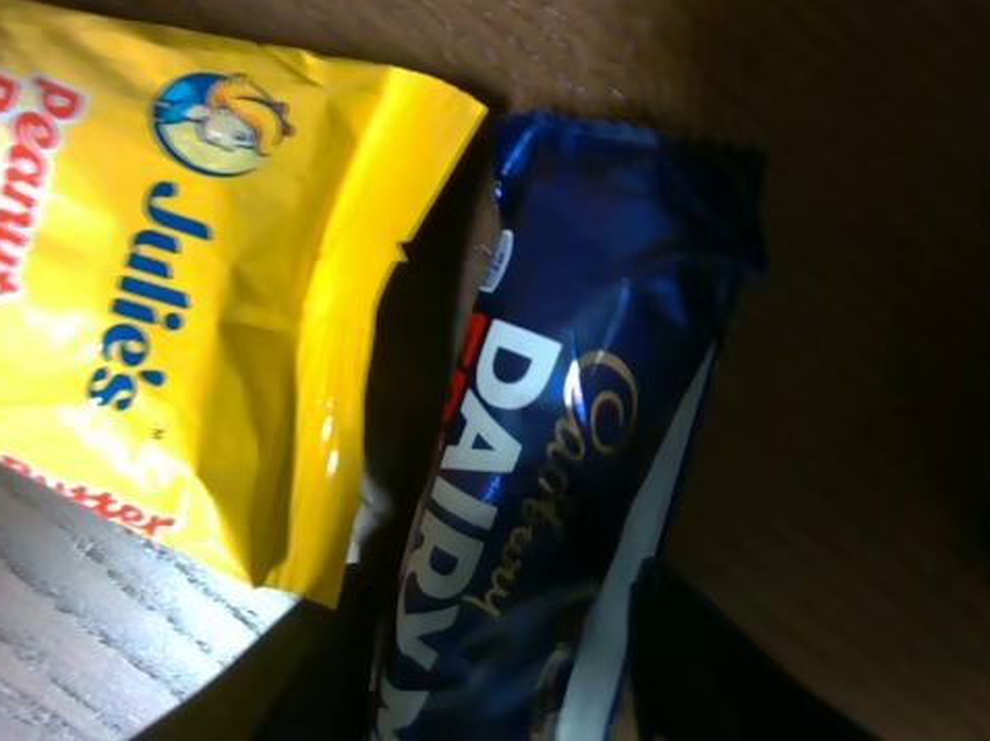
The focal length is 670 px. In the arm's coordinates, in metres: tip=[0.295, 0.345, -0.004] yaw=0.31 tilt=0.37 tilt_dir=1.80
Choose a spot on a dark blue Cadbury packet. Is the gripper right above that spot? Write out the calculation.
Dark blue Cadbury packet: at (626, 257)
Spot straight below the gripper: (498, 612)
Error right in the image ≈ 0.013 m
Error up in the image ≈ 0.047 m
Image right, in the arm's axes = (cos(yaw), sin(yaw)) = (cos(0.31), sin(0.31)) = (0.952, 0.305)
Image up, in the arm's axes = (-sin(yaw), cos(yaw)) = (-0.305, 0.952)
Move = error right × image right + error up × image up = 0.013 × (0.952, 0.305) + 0.047 × (-0.305, 0.952) = (-0.002, 0.049) m
Goal = tip + move = (0.295, 0.345) + (-0.002, 0.049) = (0.293, 0.394) m
Length of the move = √((-0.002)² + 0.049²) = 0.049 m
Lined up (within 0.02 m)? 0.049 ≥ 0.02, so no
